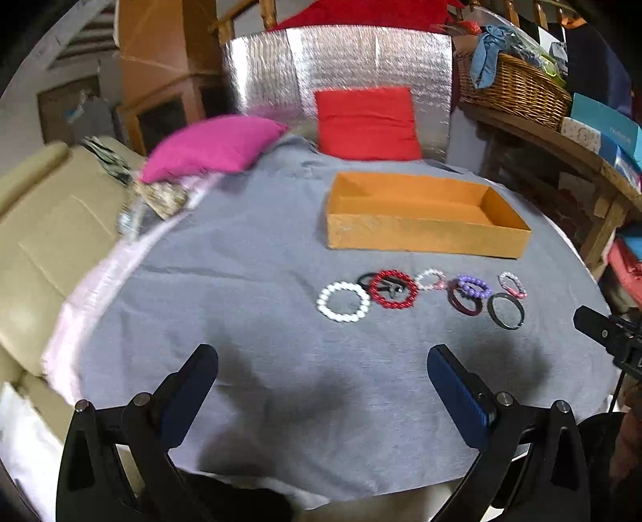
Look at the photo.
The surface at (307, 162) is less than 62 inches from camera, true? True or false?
True
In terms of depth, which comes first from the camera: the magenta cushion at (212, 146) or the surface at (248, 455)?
surface at (248, 455)
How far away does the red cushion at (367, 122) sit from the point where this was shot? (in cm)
81.0
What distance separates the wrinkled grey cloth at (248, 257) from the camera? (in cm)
40.4
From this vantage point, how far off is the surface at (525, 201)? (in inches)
20.6
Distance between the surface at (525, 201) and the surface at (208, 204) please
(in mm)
915
